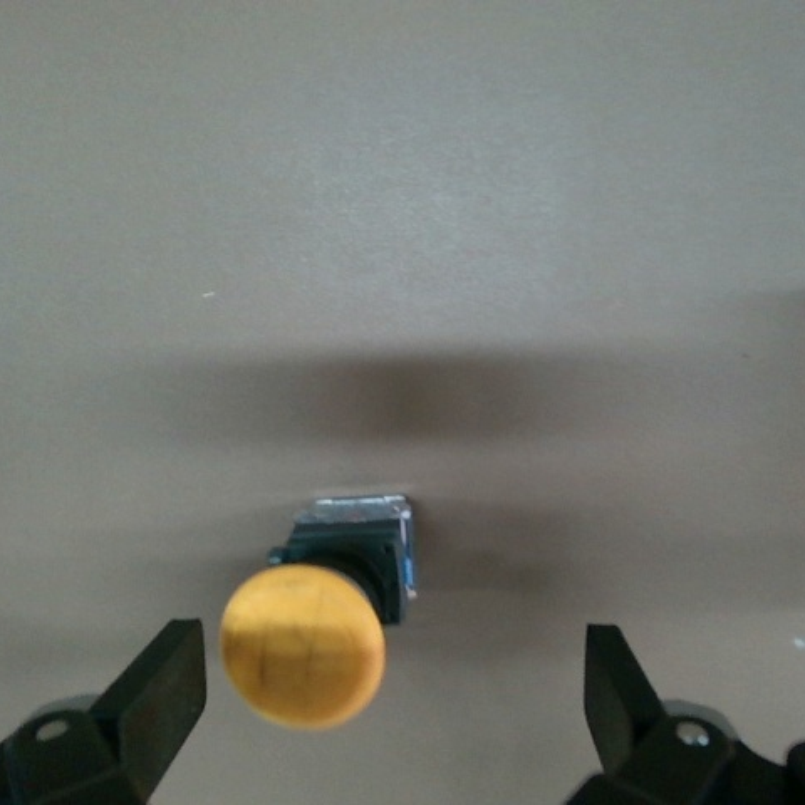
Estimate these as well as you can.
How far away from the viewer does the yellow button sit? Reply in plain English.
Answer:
It's 14.4 cm away.
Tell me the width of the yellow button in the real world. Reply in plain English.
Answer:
Probably around 3.7 cm.
